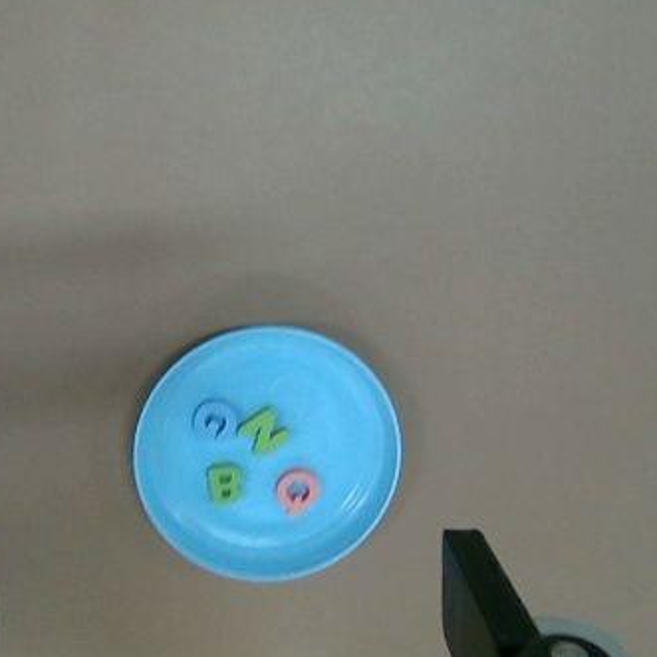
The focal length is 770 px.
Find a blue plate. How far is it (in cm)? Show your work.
Pixel: (268, 445)
Opposite edges: (135, 454), (399, 454)
Size in pixels = 399 − 135 = 264 px
True size ≈ 19.5 cm
Distance from the camera = focal length × true size / size in pixels = 770 × 19.5 / 264 = 56.9 cm
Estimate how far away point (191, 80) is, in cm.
54.2
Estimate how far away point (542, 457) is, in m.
0.601
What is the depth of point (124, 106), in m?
0.543
